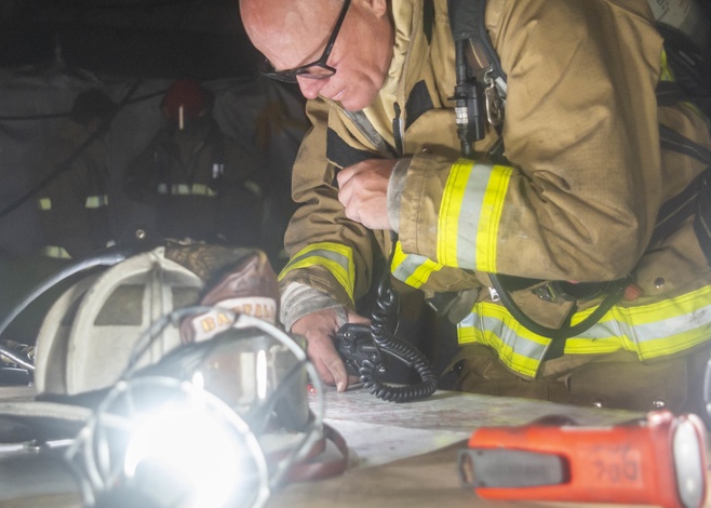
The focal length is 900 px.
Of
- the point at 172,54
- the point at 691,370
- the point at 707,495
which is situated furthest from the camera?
the point at 172,54

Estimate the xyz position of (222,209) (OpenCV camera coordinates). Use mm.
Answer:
(-1150, -386, 7657)

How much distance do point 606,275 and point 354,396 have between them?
0.73 m

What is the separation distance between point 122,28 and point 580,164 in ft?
19.5

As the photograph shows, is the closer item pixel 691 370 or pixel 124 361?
pixel 124 361

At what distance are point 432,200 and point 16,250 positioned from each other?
5.71m

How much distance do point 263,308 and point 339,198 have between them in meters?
0.88

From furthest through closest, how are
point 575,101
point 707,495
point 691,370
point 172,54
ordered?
point 172,54, point 691,370, point 575,101, point 707,495

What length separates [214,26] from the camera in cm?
743

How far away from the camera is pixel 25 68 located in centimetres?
681

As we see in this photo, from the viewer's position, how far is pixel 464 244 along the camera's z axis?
204 centimetres

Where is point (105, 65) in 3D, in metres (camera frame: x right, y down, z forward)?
(-2.02, -1.52, 7.05)

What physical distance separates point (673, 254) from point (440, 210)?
27.9 inches

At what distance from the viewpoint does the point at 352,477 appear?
1423mm

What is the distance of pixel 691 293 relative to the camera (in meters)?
2.36

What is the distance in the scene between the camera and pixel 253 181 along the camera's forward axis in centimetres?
773

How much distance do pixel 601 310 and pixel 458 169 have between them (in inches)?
23.8

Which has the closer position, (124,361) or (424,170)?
(124,361)

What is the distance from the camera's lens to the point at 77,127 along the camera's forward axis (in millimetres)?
7057

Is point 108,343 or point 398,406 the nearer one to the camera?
point 108,343

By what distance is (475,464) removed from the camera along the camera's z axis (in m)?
1.25

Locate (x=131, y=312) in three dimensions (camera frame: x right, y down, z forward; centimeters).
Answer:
(-35, 9, 137)

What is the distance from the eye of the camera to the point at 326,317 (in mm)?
2543
